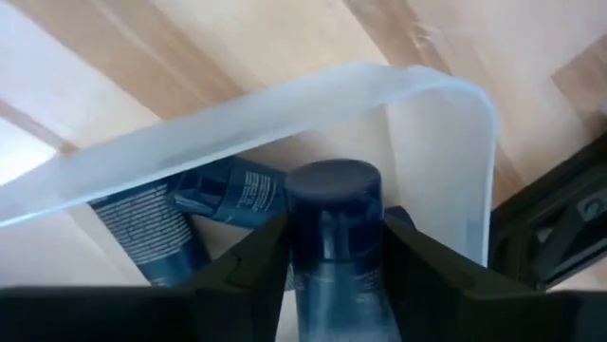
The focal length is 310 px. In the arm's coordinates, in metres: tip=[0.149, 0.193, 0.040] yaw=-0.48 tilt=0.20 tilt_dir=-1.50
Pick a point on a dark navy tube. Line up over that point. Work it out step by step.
Dark navy tube: at (331, 205)
Spot straight below the gripper: (332, 224)
Offset right in the image ~ -0.005 m
Offset up in the image ~ 0.023 m
Image right, in the arm's axes = (cos(yaw), sin(yaw)) = (cos(-0.48), sin(-0.48)) = (0.887, -0.462)
Image up, in the arm's axes = (-sin(yaw), cos(yaw)) = (0.462, 0.887)
Move = offset right * image right + offset up * image up = -0.005 * (0.887, -0.462) + 0.023 * (0.462, 0.887) = (0.006, 0.023) m
New position = tip + move = (0.149, 0.193) + (0.006, 0.023) = (0.155, 0.216) m
Distance to move = sqrt(0.006**2 + 0.023**2) = 0.024 m
Lined up to begin with (within 0.02 m)? 0.024 >= 0.02, so no
